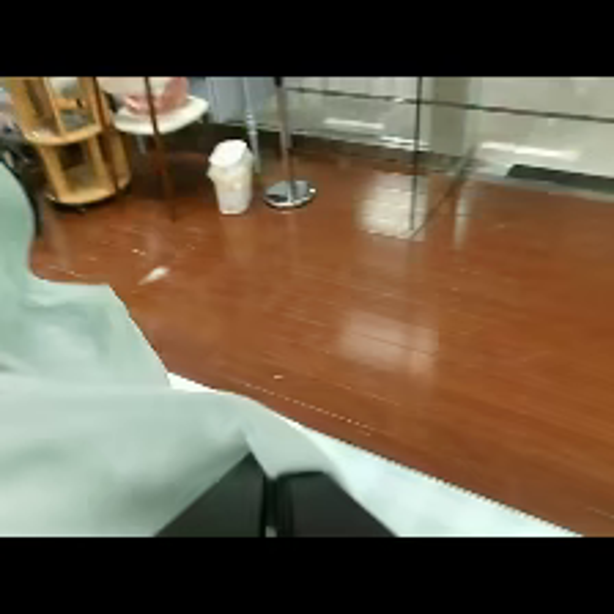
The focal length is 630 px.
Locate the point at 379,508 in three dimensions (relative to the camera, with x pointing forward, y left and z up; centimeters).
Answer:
(79.9, -14.4, -21.3)

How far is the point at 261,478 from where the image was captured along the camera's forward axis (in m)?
0.17

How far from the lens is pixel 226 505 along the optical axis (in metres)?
0.15

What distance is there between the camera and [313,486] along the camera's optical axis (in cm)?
16.0

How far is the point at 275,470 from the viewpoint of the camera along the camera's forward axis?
176 millimetres

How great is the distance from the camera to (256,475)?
169 millimetres

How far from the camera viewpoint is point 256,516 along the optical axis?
14.7cm

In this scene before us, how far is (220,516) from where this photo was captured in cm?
13.9

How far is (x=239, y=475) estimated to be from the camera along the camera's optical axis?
0.17m

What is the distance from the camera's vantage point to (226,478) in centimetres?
16.5
